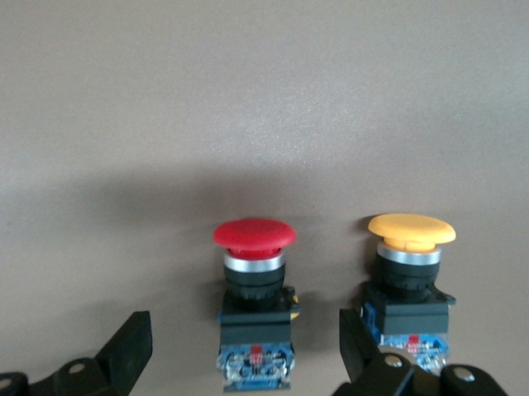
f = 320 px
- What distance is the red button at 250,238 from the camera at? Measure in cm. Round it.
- Approximately 14 centimetres.
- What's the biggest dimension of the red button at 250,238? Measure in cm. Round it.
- Around 4 centimetres, longest side.
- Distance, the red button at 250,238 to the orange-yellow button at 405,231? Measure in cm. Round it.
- Approximately 7 centimetres.
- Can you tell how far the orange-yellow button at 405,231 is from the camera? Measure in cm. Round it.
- I'd estimate 15 centimetres.
